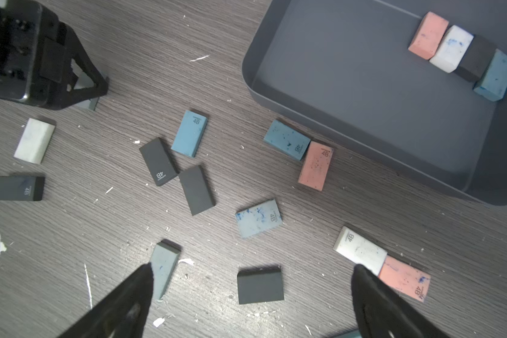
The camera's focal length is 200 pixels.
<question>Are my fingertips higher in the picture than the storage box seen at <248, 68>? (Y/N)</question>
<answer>N</answer>
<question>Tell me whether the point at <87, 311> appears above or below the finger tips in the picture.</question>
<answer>below</answer>
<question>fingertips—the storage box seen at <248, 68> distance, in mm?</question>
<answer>181</answer>
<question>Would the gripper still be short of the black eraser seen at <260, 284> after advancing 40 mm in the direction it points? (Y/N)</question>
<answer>Y</answer>
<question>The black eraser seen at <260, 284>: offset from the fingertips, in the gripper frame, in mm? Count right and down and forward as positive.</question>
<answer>(2, 104, 64)</answer>
